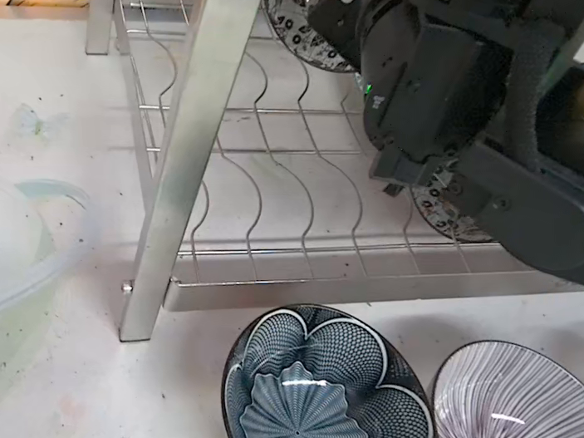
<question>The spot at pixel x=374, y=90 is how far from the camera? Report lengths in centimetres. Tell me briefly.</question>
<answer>28.2 cm, roughly.</answer>
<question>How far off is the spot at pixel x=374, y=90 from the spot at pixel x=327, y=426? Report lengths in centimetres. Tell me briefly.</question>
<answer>Just about 18.8 cm.</answer>
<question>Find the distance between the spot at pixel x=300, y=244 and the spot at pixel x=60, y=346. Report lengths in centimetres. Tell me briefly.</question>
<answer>Around 19.5 cm, point to point.</answer>
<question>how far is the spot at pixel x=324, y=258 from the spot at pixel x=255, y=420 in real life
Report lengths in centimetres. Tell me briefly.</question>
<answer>Around 14.4 cm.</answer>
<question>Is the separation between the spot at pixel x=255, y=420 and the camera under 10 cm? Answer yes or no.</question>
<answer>no</answer>
